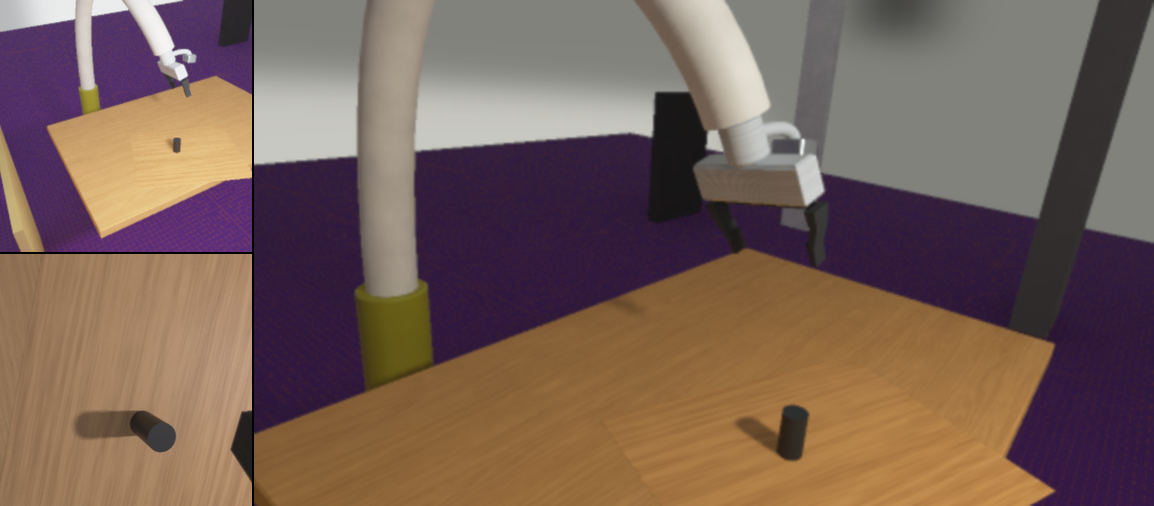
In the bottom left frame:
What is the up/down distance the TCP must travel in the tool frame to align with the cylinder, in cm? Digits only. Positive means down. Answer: 8.8
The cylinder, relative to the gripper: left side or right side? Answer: right
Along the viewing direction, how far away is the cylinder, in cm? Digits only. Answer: 23.7
